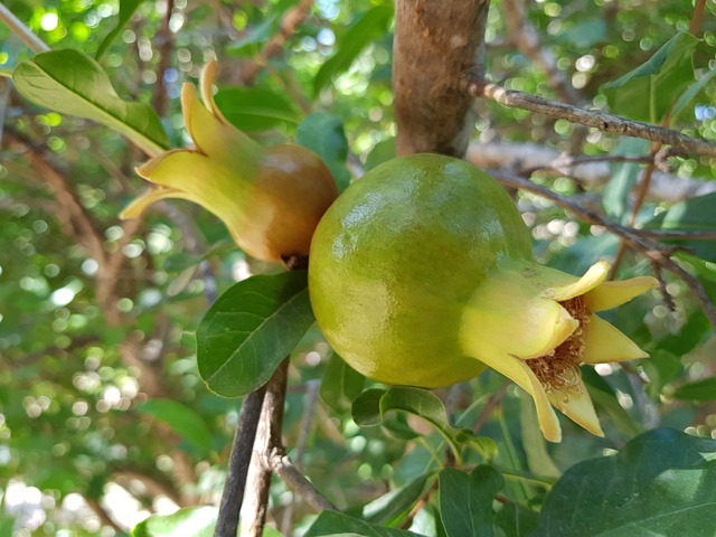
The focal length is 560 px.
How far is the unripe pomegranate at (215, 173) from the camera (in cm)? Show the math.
Edge pixels: (136, 168), (307, 255)
Real span: about 5.0 cm
Span in pixels = sqrt((307 - 136)^2 + (255 - 168)^2) = 192 px
Depth = focal length * real span / span in pixels = 560 * 5.0 / 192 = 14.6 cm
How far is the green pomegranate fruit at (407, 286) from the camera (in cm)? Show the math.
Edge pixels: (420, 154), (420, 387)
Real span: about 4.9 cm
Span in pixels = 387 - 154 = 233 px
Depth = focal length * real span / span in pixels = 560 * 4.9 / 233 = 11.8 cm
